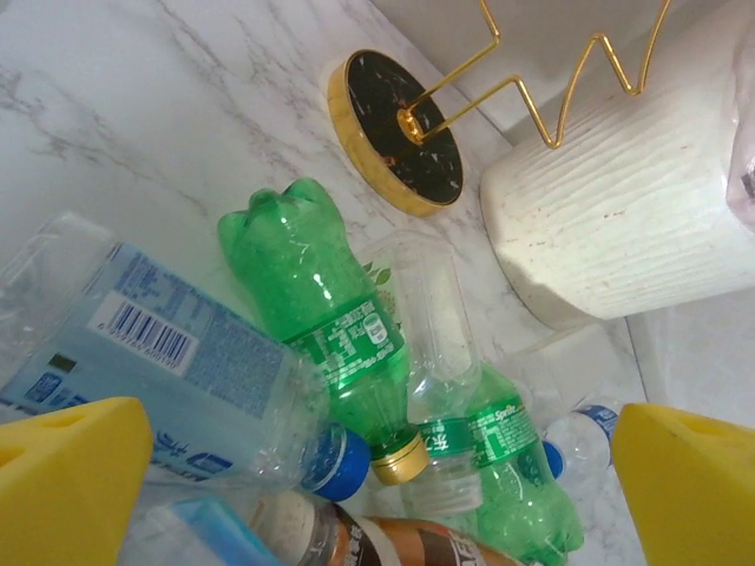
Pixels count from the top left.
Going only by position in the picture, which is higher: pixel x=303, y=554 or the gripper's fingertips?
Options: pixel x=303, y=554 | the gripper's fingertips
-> the gripper's fingertips
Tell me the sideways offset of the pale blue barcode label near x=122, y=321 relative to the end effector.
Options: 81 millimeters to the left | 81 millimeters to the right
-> 81 millimeters to the left
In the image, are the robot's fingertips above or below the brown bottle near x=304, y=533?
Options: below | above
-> above
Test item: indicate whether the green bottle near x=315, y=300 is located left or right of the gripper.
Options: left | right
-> left
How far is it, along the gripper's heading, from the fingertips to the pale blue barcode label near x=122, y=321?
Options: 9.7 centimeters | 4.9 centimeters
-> 4.9 centimeters
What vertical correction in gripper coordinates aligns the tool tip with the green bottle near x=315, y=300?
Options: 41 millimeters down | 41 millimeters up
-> 41 millimeters down
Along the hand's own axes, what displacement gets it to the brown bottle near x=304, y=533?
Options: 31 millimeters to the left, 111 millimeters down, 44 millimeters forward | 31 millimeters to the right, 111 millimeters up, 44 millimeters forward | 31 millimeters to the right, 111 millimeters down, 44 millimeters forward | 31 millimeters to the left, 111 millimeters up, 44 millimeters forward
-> 31 millimeters to the left, 111 millimeters down, 44 millimeters forward
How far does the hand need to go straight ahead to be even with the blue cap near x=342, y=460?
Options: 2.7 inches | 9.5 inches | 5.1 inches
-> 2.7 inches
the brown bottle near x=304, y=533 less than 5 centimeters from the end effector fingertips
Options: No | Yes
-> No
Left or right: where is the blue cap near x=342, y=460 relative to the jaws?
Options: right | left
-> left
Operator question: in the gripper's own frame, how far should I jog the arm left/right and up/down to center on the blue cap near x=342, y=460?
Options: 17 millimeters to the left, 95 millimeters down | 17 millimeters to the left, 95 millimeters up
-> 17 millimeters to the left, 95 millimeters down
